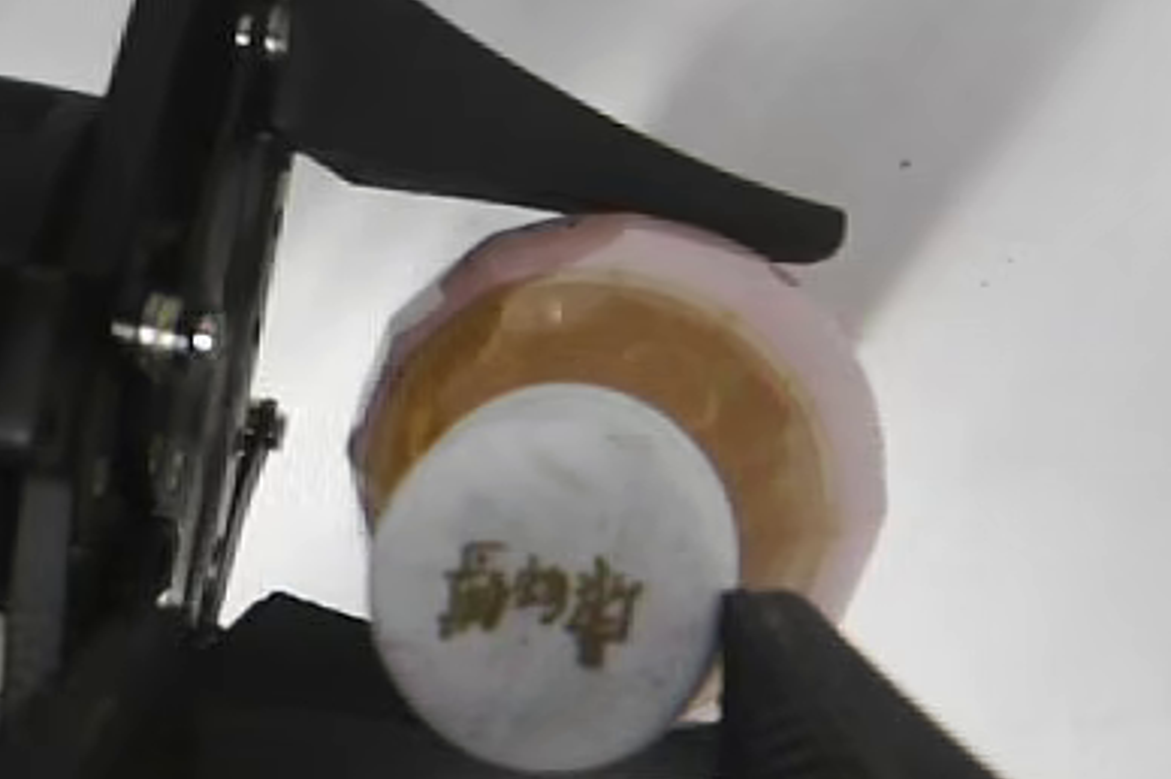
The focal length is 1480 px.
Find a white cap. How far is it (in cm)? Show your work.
Pixel: (556, 554)
Endpoints: (422, 715), (693, 444)
Apparent size = √((693 − 422)² + (715 − 444)²) = 383 px
Real size ≈ 3.2 cm
Distance = focal length × real size / apparent size = 1480 × 3.2 / 383 = 12.4 cm
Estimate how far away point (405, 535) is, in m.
0.121
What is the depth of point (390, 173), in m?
0.184
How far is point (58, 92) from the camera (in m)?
0.178
